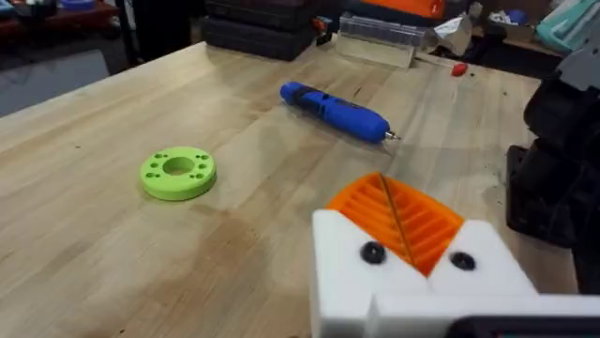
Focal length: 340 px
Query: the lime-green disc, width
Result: Side to side, the width of the lime-green disc is about 3.5 inches.
